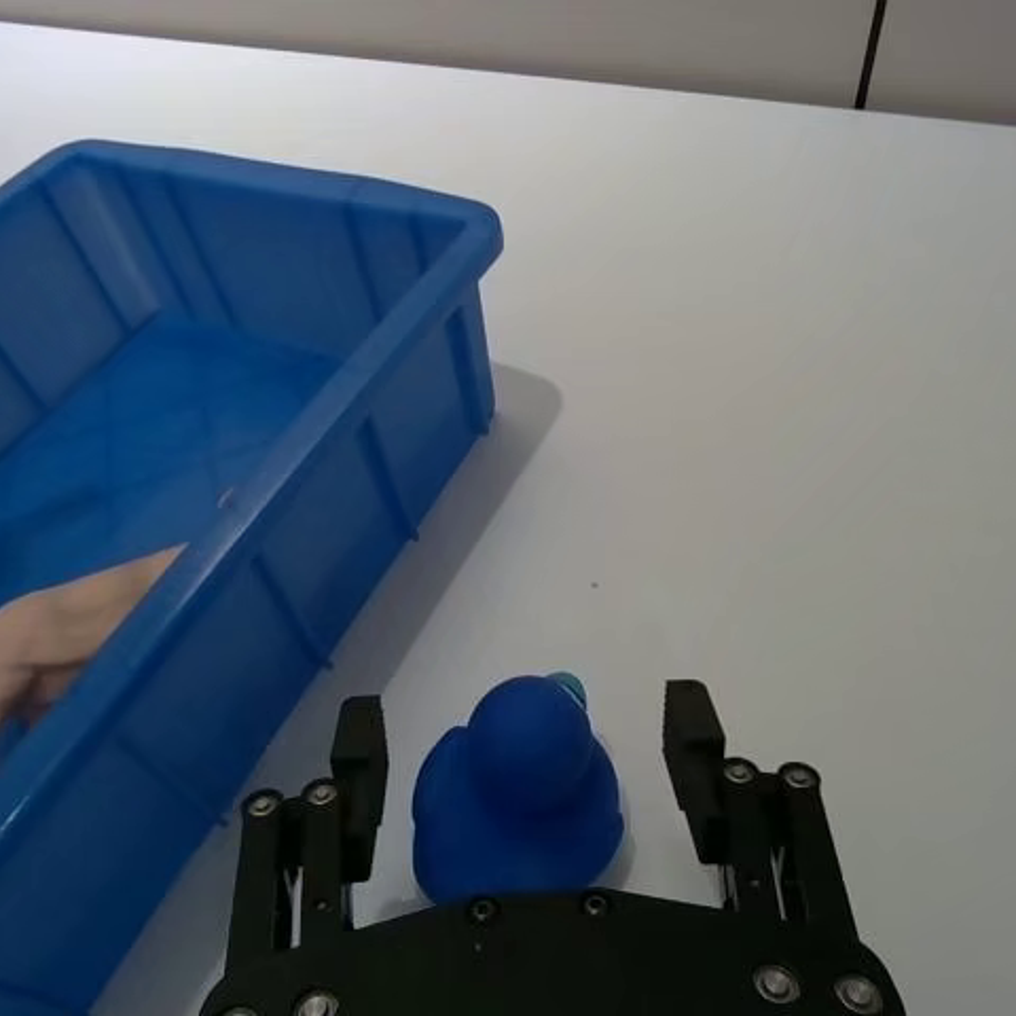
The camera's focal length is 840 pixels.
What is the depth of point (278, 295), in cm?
29.6
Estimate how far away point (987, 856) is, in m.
0.181
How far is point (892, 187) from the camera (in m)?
0.340
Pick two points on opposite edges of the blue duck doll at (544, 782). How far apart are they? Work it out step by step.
Physical size ≈ 4.5 cm
Edge pixels: (413, 797), (617, 774)
Size in the image = √((617 - 413)² + (797 - 774)²) = 205 px
